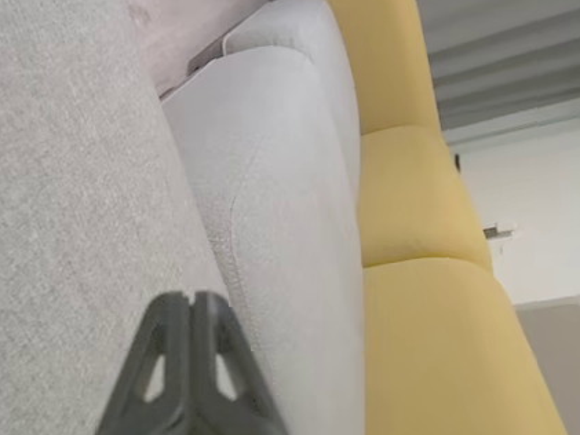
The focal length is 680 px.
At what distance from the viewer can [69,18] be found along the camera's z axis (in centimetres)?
27.3

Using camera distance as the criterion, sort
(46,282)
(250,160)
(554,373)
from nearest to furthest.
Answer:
1. (46,282)
2. (250,160)
3. (554,373)

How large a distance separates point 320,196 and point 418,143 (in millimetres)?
1646

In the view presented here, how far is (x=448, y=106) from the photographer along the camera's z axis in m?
3.74

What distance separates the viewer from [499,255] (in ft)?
7.71

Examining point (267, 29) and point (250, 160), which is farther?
point (267, 29)

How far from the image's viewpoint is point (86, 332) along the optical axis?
0.721 feet

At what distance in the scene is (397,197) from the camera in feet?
7.00

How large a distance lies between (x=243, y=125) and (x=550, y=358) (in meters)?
1.25

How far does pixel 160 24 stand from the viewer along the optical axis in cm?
164.5

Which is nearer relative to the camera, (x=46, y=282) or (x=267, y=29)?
(x=46, y=282)

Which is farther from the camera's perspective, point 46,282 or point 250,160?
point 250,160

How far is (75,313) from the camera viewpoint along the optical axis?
216mm

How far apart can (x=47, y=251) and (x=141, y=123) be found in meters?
0.14

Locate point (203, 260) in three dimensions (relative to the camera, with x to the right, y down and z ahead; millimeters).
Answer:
(-51, 25, 386)

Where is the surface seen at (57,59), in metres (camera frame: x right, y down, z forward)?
(-0.088, -0.060, 0.247)

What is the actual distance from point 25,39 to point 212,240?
0.41m

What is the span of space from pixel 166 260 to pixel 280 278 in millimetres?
393

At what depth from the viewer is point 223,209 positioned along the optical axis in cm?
65.9

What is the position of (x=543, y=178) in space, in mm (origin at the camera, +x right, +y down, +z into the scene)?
(987, -151, 2854)

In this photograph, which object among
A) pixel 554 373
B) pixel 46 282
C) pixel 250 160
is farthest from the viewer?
pixel 554 373

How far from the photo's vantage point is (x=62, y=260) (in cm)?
21.5

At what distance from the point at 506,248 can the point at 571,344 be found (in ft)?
1.91
